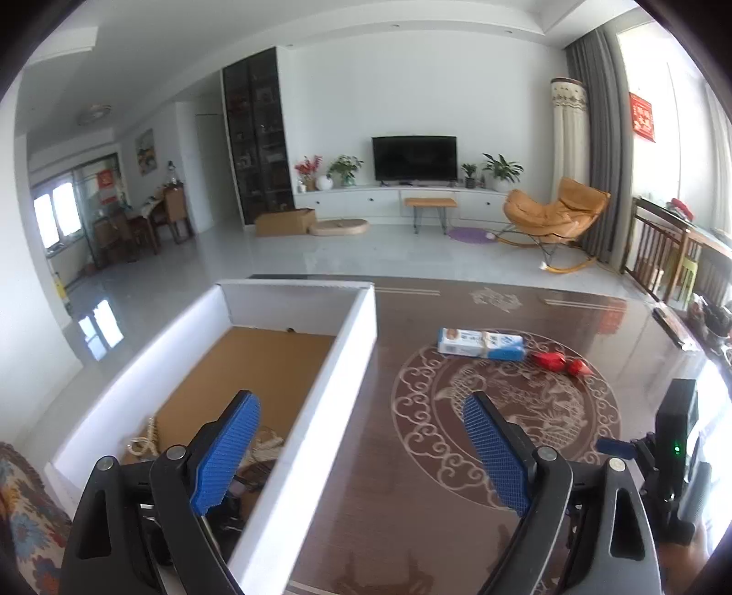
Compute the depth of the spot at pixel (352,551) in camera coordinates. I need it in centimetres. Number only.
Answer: 20.2
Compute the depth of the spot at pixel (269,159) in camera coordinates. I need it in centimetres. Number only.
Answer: 267.3
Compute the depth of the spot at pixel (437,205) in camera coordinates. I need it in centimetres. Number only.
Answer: 227.9
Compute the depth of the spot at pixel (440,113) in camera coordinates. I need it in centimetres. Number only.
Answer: 213.1
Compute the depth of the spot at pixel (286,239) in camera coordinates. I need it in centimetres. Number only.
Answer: 265.2
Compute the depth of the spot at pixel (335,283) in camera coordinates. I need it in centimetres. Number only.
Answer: 43.3
